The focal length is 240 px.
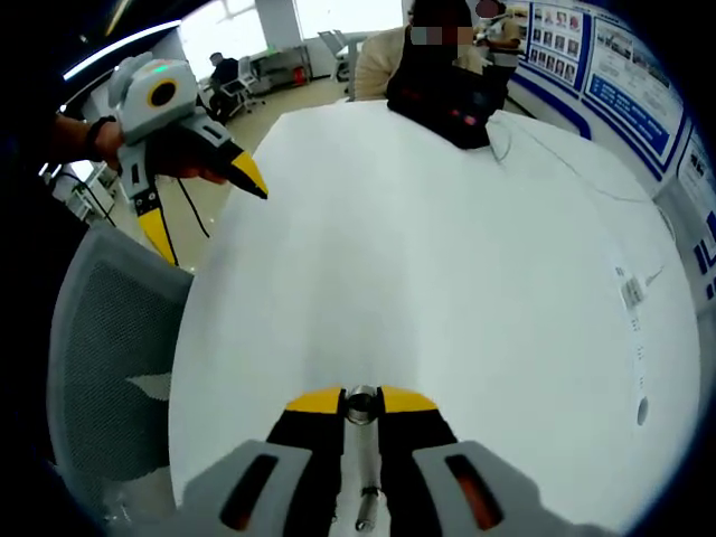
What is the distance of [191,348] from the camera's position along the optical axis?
196 millimetres

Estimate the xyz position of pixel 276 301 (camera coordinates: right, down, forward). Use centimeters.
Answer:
(-8.2, 2.4, 21.5)

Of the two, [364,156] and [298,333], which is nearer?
[298,333]

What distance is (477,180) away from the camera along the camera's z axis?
0.900 ft

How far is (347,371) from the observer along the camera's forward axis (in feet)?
0.59

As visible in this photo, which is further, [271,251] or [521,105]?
[521,105]

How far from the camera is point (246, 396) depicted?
17.2cm

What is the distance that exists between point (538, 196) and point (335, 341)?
333mm

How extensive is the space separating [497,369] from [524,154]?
14.86 inches

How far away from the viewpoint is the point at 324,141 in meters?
0.35

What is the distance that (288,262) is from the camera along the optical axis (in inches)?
9.29

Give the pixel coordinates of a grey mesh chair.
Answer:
(111, 370)

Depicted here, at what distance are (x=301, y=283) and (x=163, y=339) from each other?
0.23 m

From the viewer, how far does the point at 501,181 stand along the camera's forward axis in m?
0.27

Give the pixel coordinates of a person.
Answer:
(380, 65)

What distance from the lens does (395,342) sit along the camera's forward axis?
0.19 meters

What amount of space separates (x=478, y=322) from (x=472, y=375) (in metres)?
0.05

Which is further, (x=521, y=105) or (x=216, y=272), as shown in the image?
(x=521, y=105)

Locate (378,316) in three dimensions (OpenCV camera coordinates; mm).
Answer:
(14, 33, 200)
